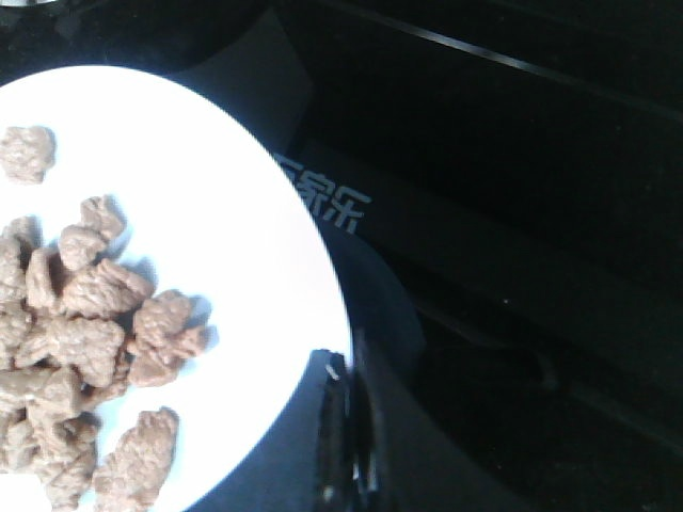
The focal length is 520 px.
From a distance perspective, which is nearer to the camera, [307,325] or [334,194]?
[307,325]

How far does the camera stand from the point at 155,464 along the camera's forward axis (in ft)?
0.457

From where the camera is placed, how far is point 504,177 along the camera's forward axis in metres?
0.177

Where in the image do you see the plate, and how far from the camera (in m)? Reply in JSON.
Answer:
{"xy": [255, 212], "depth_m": 0.128}

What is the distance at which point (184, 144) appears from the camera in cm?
13.3

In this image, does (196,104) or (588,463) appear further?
(588,463)

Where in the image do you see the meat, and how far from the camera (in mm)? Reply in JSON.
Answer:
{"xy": [91, 321], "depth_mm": 143}

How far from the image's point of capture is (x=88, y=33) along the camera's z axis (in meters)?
0.250

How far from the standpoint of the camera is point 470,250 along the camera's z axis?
6.88 inches

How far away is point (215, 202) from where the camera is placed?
134mm

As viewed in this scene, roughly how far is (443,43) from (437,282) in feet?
0.290

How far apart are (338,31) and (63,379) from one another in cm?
15.6

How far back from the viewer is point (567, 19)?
183 millimetres

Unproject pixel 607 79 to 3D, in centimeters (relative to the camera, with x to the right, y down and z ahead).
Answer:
(8.9, -5.4, 17.4)

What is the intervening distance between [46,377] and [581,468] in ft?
0.496

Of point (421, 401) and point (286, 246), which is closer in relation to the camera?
point (286, 246)

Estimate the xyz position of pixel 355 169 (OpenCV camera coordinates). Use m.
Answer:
(0.007, -0.027, 0.193)

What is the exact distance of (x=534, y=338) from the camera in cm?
16.3

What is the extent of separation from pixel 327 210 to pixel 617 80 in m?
0.106
